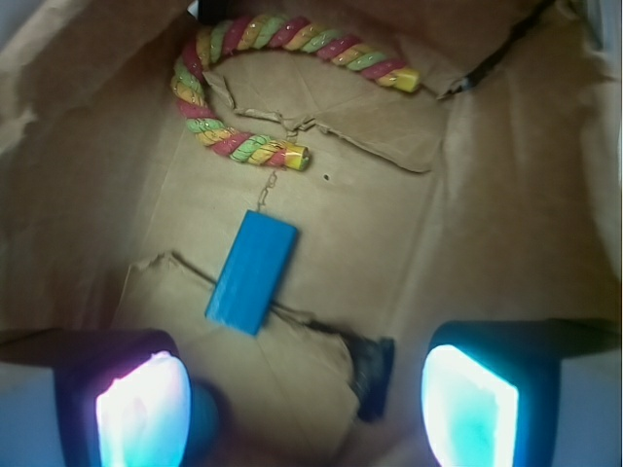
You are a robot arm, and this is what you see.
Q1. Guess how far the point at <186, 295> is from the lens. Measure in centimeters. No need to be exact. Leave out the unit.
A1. 19

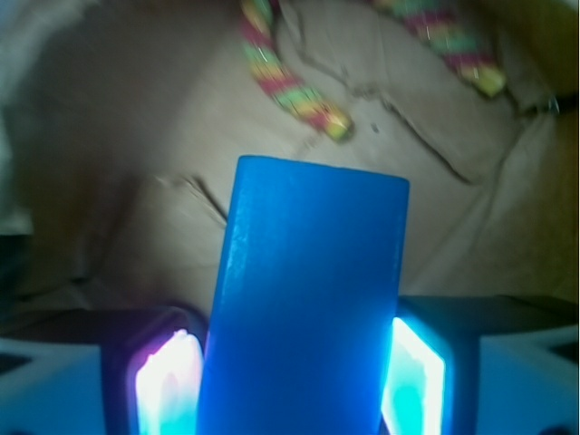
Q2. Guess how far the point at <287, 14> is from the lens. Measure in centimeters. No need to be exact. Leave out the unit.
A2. 16

